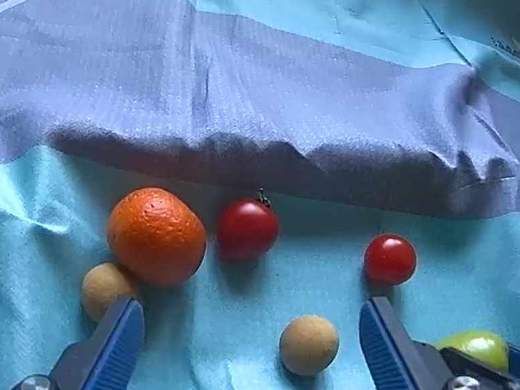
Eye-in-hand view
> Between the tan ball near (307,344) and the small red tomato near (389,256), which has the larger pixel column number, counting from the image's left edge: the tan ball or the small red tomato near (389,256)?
the small red tomato
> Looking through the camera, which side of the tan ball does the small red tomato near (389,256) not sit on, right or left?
left
